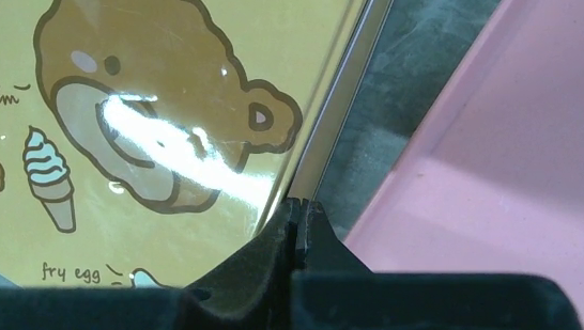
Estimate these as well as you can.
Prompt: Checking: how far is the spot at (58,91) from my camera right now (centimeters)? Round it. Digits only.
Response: 15

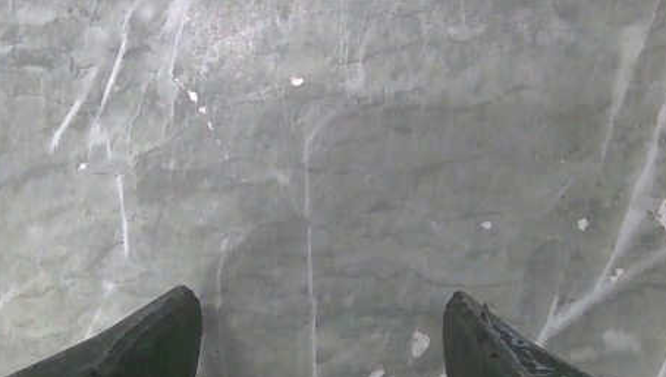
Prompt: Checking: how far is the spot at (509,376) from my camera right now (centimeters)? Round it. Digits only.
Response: 9

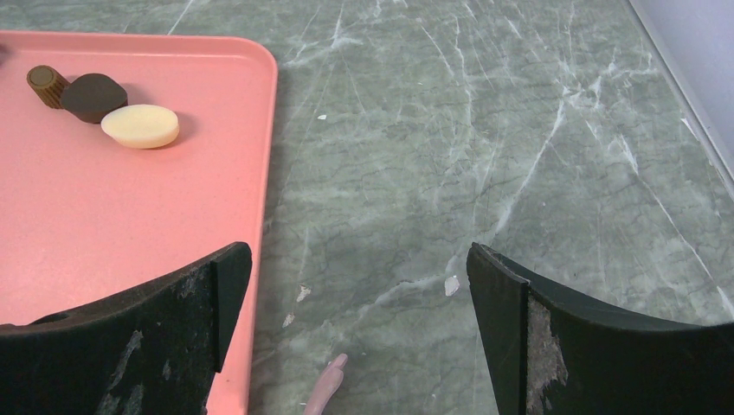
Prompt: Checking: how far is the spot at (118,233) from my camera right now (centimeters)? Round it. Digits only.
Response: 20

